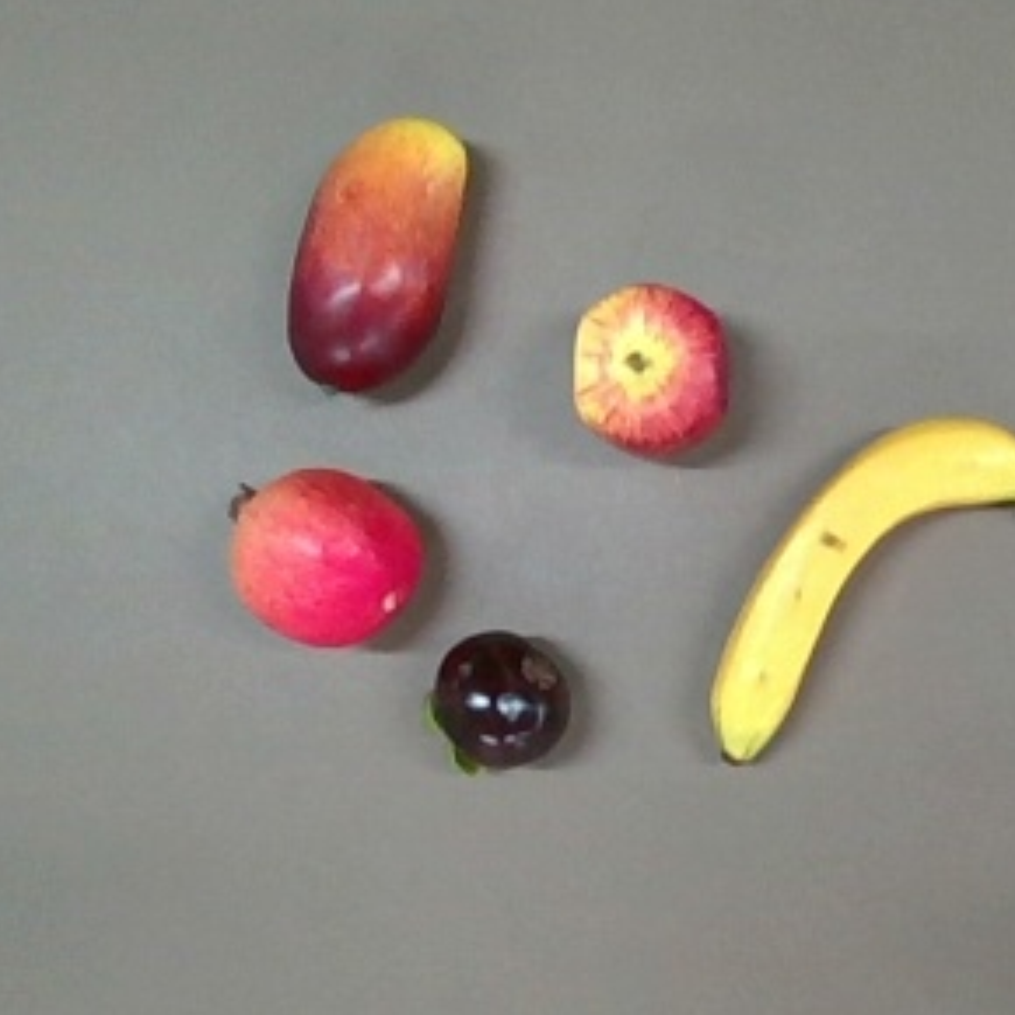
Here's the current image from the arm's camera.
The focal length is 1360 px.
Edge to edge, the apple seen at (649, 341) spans 0.061 m.
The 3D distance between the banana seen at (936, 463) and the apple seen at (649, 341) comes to 0.130 m.
